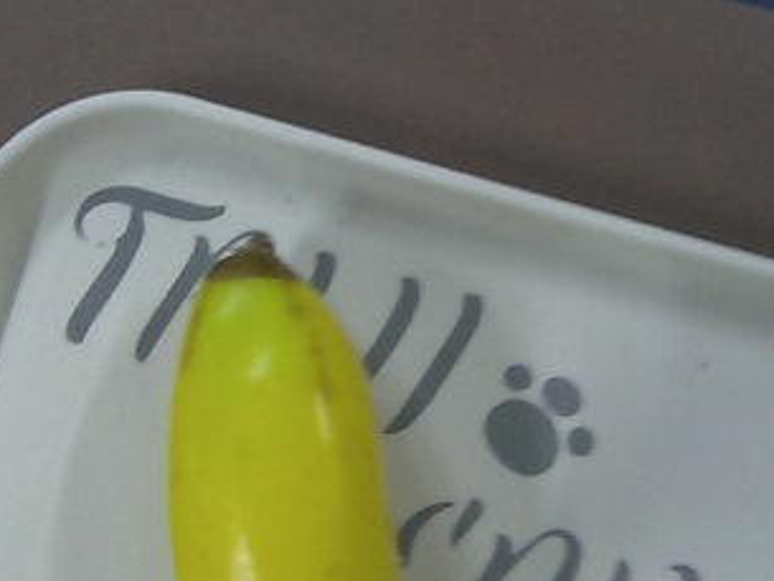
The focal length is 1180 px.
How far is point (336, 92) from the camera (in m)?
0.22
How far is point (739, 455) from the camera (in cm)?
21.1
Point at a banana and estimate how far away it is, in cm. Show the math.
Location: (277, 503)
Edge pixels: (171, 515), (384, 496)
Span in the image = √((384 − 171)² + (515 − 496)²) = 214 px
Real span ≈ 3.4 cm
Depth = focal length × real span ÷ span in the image = 1180 × 3.4 ÷ 214 = 18.7 cm
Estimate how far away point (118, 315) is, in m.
0.22
